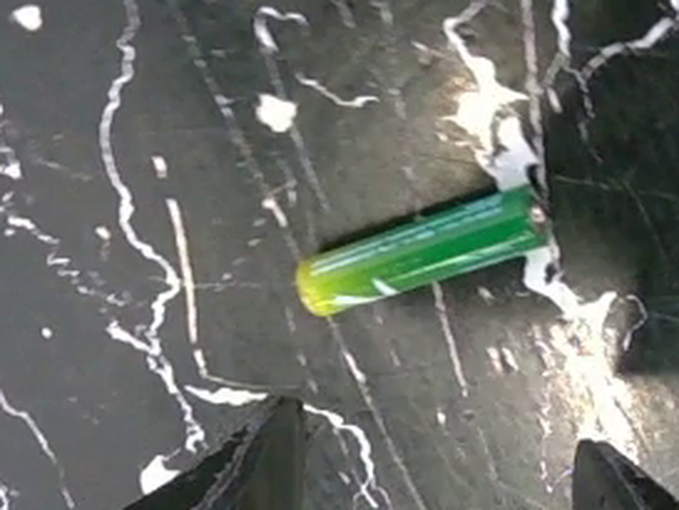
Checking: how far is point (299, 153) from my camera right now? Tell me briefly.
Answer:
The depth is 6.6 inches.
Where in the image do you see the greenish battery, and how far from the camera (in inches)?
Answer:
(424, 247), 6.2 inches
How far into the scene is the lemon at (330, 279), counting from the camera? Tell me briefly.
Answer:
No lemon in view, so I can't say.
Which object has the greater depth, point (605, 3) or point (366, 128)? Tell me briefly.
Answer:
Point (366, 128) lies farther out.
